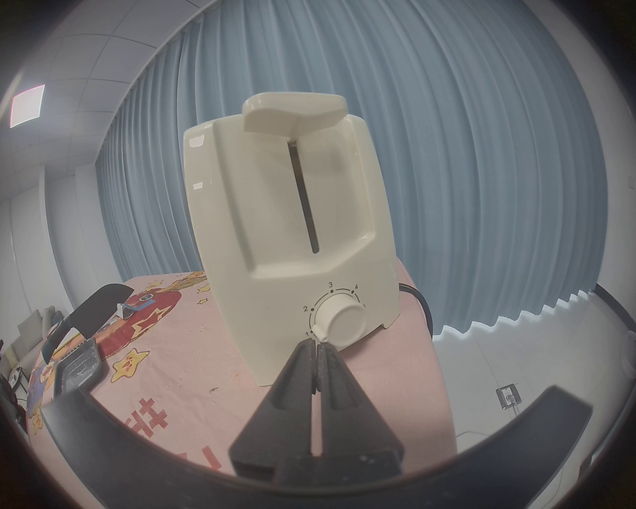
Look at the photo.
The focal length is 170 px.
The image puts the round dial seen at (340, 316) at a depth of 9 cm.
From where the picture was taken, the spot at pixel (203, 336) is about 16 cm away.
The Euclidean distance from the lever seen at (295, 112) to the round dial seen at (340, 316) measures 9 cm.
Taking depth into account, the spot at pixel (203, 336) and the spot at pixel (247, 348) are 12 cm apart.
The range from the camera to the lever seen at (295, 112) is 6 cm.
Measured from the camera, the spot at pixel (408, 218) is 70 cm away.
